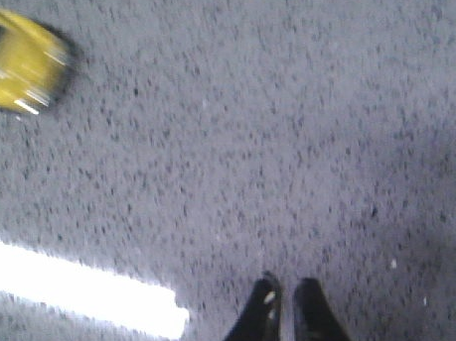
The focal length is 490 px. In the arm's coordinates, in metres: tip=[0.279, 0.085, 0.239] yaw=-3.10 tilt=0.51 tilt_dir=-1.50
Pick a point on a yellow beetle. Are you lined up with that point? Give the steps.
Yellow beetle: at (17, 61)
Spot straight below the gripper: (290, 284)
Gap right in the picture ~ -0.122 m
Gap up in the picture ~ 0.106 m
Picture right, in the arm's axes = (cos(yaw), sin(yaw)) = (cos(-3.10), sin(-3.10)) = (-0.999, -0.042)
Picture up, in the arm's axes = (-sin(yaw), cos(yaw)) = (0.042, -0.999)
Move = gap right * picture right + gap up * picture up = -0.122 * (-0.999, -0.042) + 0.106 * (0.042, -0.999) = (0.126, -0.101) m
Target = tip + move = (0.279, 0.085) + (0.126, -0.101) = (0.405, -0.016) m
Length of the move = sqrt(0.126**2 + (-0.101)**2) = 0.161 m
Lined up (within 0.02 m)? 0.161 >= 0.02, so no
